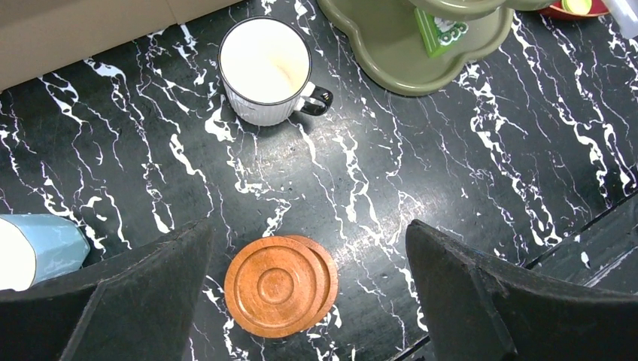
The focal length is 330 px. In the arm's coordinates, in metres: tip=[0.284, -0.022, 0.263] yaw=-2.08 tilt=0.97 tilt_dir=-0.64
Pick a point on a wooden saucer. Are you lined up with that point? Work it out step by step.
Wooden saucer: at (275, 278)
Going straight down, the gripper lands at: (272, 214)
Error right in the image: about 0.002 m
Error up in the image: about -0.070 m
Image right, in the arm's axes = (cos(yaw), sin(yaw)) = (cos(-2.08), sin(-2.08)) = (-0.487, -0.873)
Image up, in the arm's axes = (-sin(yaw), cos(yaw)) = (0.873, -0.487)
Move = error right * image right + error up * image up = 0.002 * (-0.487, -0.873) + (-0.070) * (0.873, -0.487) = (-0.062, 0.032) m
Target = tip + move = (0.284, -0.022) + (-0.062, 0.032) = (0.222, 0.010) m
Length of the move = sqrt((-0.062)^2 + 0.032^2) = 0.070 m
Lined up (within 0.02 m)? 0.070 >= 0.02, so no
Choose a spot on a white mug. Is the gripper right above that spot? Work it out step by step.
White mug: at (264, 50)
Going straight down, the gripper lands at: (272, 214)
Error right in the image: about -0.015 m
Error up in the image: about 0.159 m
Image right, in the arm's axes = (cos(yaw), sin(yaw)) = (cos(-2.08), sin(-2.08)) = (-0.487, -0.873)
Image up, in the arm's axes = (-sin(yaw), cos(yaw)) = (0.873, -0.487)
Move = error right * image right + error up * image up = -0.015 * (-0.487, -0.873) + 0.159 * (0.873, -0.487) = (0.146, -0.064) m
Target = tip + move = (0.284, -0.022) + (0.146, -0.064) = (0.430, -0.086) m
Length of the move = sqrt(0.146^2 + (-0.064)^2) = 0.159 m
Lined up (within 0.02 m)? 0.159 >= 0.02, so no
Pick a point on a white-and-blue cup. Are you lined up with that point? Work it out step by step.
White-and-blue cup: at (45, 247)
Going straight down, the gripper lands at: (272, 214)
Error right in the image: about -0.194 m
Error up in the image: about -0.025 m
Image right, in the arm's axes = (cos(yaw), sin(yaw)) = (cos(-2.08), sin(-2.08)) = (-0.487, -0.873)
Image up, in the arm's axes = (-sin(yaw), cos(yaw)) = (0.873, -0.487)
Move = error right * image right + error up * image up = -0.194 * (-0.487, -0.873) + (-0.025) * (0.873, -0.487) = (0.073, 0.182) m
Target = tip + move = (0.284, -0.022) + (0.073, 0.182) = (0.357, 0.160) m
Length of the move = sqrt(0.073^2 + 0.182^2) = 0.196 m
Lined up (within 0.02 m)? 0.196 >= 0.02, so no
